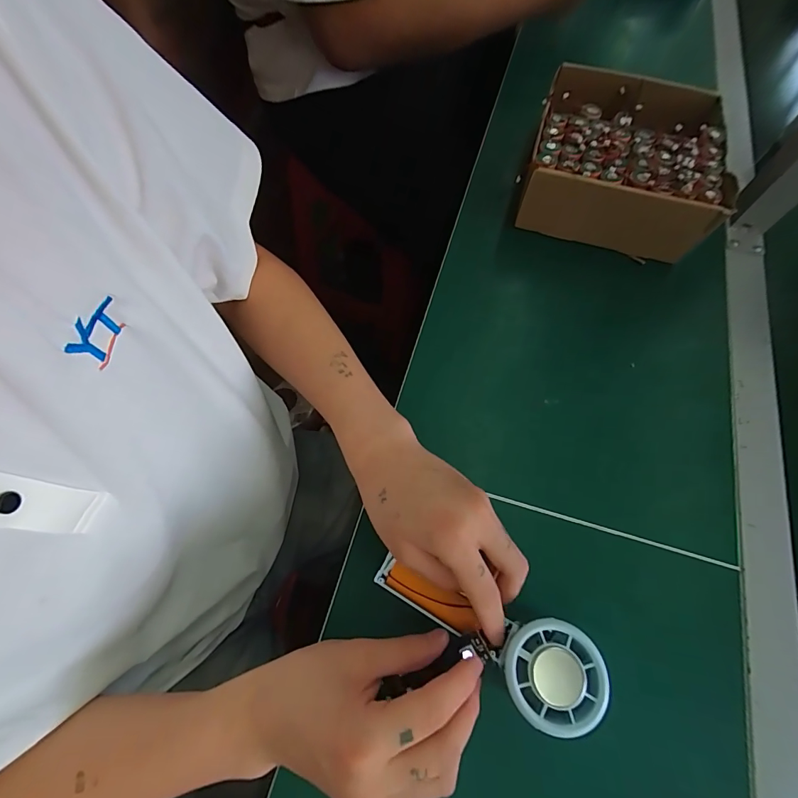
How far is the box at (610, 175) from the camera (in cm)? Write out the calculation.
Opposite edges: (534, 141), (737, 193)
True size ≈ 22.9 cm
Apparent size = √((737 - 534)² + (193 - 141)²) = 210 px
Focal length ≈ 400 px
Depth = focal length · true size / apparent size = 400 · 22.9 / 210 = 43.6 cm
